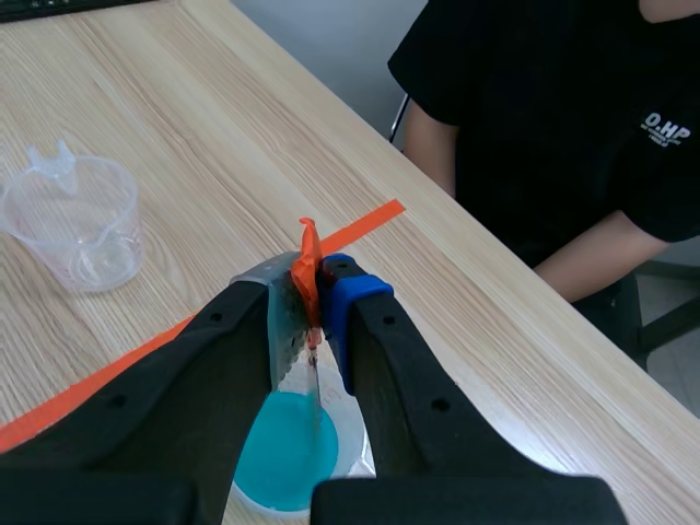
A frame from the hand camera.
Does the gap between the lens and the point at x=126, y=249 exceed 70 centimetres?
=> Nope
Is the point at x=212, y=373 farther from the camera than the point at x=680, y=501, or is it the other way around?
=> point at x=680, y=501
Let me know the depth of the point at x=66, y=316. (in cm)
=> 36.0
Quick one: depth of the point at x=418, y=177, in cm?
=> 53.7
